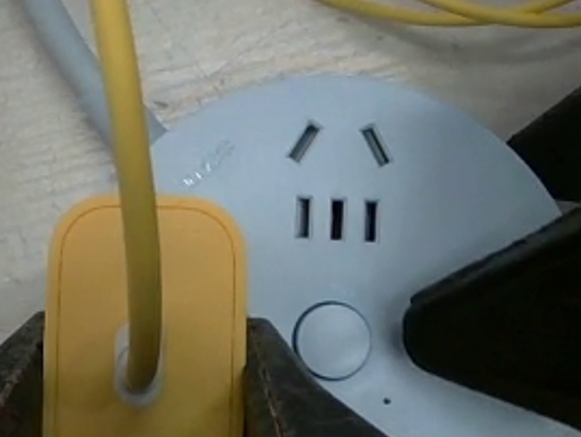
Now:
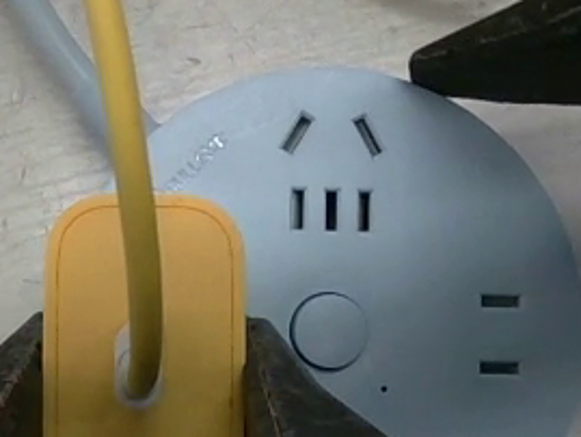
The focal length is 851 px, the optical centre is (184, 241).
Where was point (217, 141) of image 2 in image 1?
moved
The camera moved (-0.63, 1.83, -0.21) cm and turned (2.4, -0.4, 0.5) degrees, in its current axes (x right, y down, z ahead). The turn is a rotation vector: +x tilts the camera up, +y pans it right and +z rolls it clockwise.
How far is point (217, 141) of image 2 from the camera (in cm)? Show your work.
In image 1: it moved, so can't triangulate
Estimated depth: about 15.9 cm
